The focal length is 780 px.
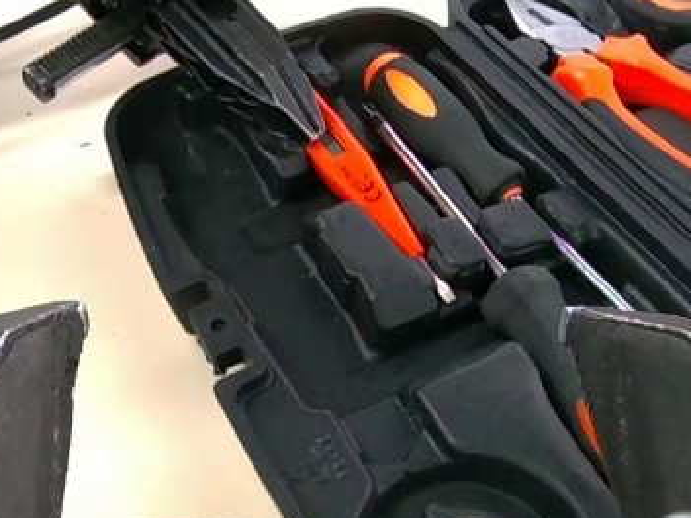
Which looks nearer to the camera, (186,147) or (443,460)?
(443,460)

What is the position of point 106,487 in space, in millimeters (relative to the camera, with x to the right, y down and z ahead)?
(-69, 66, 216)

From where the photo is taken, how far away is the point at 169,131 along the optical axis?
295 millimetres

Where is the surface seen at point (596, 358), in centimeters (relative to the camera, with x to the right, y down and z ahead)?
(3.0, 1.2, 9.7)

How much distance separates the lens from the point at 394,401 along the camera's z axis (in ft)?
0.72

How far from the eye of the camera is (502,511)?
196 millimetres

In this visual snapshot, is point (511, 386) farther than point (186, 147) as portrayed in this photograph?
No

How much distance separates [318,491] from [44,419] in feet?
0.41

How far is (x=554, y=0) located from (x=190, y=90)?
0.515 ft

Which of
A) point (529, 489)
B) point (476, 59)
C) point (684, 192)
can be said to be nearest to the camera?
point (529, 489)

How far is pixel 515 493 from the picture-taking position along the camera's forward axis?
19.9 centimetres

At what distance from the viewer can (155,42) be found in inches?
10.78

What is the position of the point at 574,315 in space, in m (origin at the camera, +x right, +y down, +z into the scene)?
(0.029, 0.007, 0.102)

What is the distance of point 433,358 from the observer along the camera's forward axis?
9.24 inches

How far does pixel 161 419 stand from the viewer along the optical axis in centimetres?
23.1

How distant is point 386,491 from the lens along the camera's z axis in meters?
0.20

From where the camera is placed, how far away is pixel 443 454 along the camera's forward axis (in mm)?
206

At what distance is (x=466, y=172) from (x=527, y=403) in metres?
0.09

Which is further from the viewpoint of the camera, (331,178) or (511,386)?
(331,178)

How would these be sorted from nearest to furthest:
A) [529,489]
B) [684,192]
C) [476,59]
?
[529,489] < [684,192] < [476,59]

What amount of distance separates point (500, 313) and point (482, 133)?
0.08 m

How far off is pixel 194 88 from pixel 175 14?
0.04 m

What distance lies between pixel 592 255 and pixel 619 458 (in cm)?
17.1
